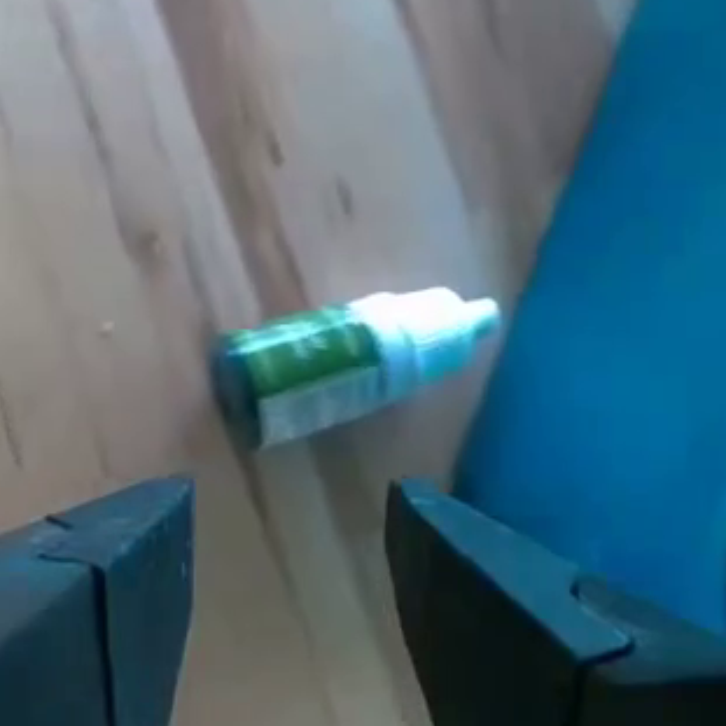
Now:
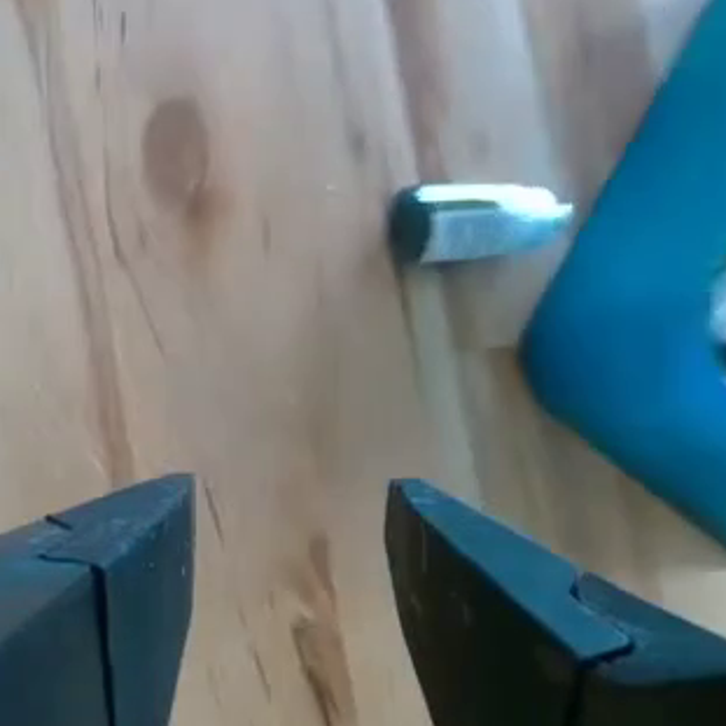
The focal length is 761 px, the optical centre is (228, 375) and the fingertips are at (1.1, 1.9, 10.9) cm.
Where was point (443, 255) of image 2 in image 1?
[302, 429]
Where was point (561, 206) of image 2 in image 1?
[476, 303]
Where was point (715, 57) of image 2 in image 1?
[706, 22]
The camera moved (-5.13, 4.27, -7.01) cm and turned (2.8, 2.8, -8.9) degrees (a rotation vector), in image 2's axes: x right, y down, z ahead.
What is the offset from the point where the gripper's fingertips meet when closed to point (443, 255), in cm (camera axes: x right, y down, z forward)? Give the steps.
In image 1: (302, 429)
Lens distortion: small
Corrected for the turn = (302, 429) rotated by (-2.8, -2.8, 8.9) degrees = (253, 474)
Parallax in y = 474 - 255 = 219 px
Pixels from centre = 474 - 375 = 99 px
Depth = (focal length × move down - pixels from centre × move ahead) / parallax = (761 × 4.27 - 99 × (-7.01)) / 219 = (3249.47 - (-693.99)) / 219 = 3943.46 / 219 = 18.0 cm
Right of the camera = (x - centre x) × depth / focal length = (443 - 228) × 18.0 / 761 = 5.1 cm
Down from the camera = (y - centre y) × depth / focal length = (255 - 375) × 18.0 / 761 = -2.8 cm
From the fingertips = (right, down, depth) - fingertips = (5.1, -2.8, 18.0) - (1.1, 1.9, 10.9) = (4.0, -4.7, 7.1) cm
Between the fingers? no
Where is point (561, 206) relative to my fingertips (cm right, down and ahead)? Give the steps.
In image 1: (476, 303)
Lens distortion: small
Corrected for the turn = (476, 303) rotated by (-2.8, -2.8, 8.9) degrees = (440, 377)
Parallax in y = 377 - 206 = 171 px
Pixels from centre = 377 - 375 = 2 px
Depth = (focal length × move down - pixels from centre × move ahead) / parallax = (761 × 4.27 - 2 × (-7.01)) / 171 = (3249.47 - (-14.02)) / 171 = 3263.49 / 171 = 19.1 cm
Right of the camera = (x - centre x) × depth / focal length = (561 - 228) × 19.1 / 761 = 8.4 cm
Down from the camera = (y - centre y) × depth / focal length = (206 - 375) × 19.1 / 761 = -4.2 cm
From the fingertips = (right, down, depth) - fingertips = (8.4, -4.2, 19.1) - (1.1, 1.9, 10.9) = (7.3, -6.1, 8.2) cm
Between the fingers? no
